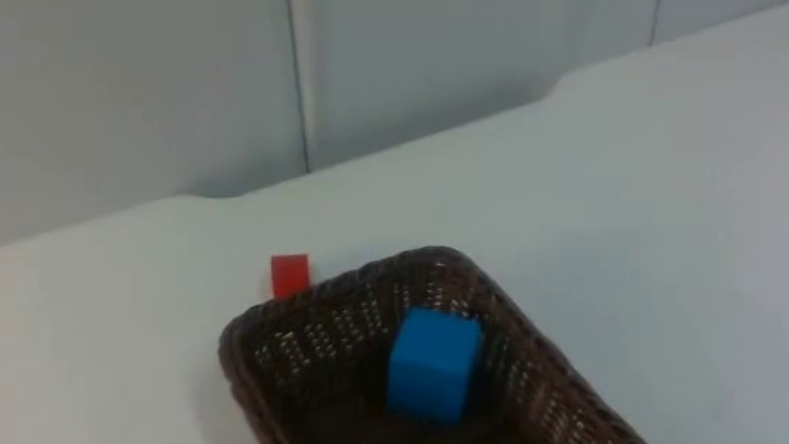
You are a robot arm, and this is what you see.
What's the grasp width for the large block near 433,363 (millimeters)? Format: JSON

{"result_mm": 54}

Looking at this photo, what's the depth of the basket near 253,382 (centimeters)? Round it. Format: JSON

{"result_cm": 54}

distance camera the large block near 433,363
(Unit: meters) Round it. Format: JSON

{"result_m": 0.55}

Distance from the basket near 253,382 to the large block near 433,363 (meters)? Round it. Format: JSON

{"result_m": 0.11}

